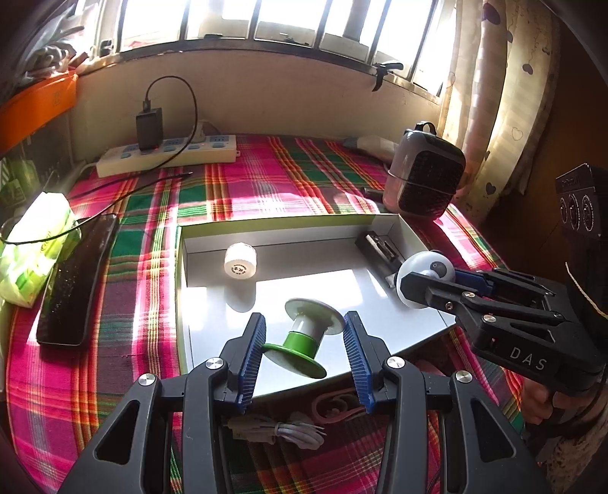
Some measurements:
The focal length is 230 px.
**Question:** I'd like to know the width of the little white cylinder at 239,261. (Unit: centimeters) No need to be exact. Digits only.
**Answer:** 3

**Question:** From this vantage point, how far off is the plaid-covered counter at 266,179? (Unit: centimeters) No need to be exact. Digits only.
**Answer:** 33

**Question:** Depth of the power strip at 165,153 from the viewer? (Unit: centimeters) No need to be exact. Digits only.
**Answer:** 30

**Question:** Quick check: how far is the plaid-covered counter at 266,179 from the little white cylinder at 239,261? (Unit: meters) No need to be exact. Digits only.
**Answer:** 0.19

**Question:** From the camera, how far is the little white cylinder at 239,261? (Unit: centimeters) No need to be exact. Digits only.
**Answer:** 18

